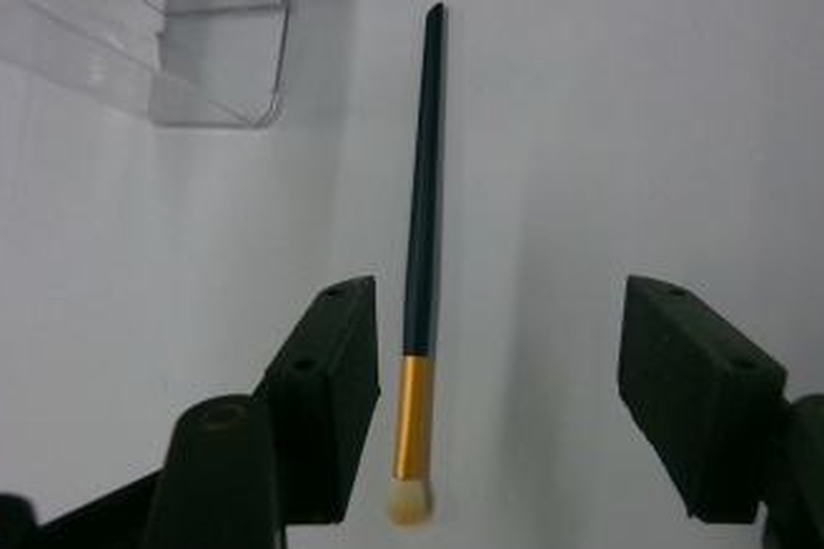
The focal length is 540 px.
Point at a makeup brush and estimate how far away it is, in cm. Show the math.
Position in the image: (409, 497)
Edges: (408, 523), (422, 71)
Apparent size = √((422 − 408)² + (523 − 71)²) = 452 px
True size ≈ 13.9 cm
Depth = focal length × true size ÷ apparent size = 540 × 13.9 ÷ 452 = 16.6 cm
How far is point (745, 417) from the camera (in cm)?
6.5
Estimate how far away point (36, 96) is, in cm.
22.9
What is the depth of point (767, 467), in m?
0.07
